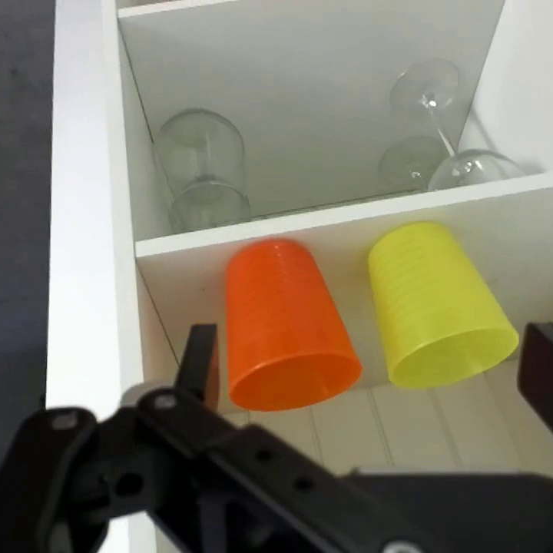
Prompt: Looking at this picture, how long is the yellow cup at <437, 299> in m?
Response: 0.103

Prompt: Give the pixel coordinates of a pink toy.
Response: no pink toy in view

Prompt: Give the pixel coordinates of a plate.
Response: not in frame

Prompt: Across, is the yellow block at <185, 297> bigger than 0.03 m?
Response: no yellow block in this image

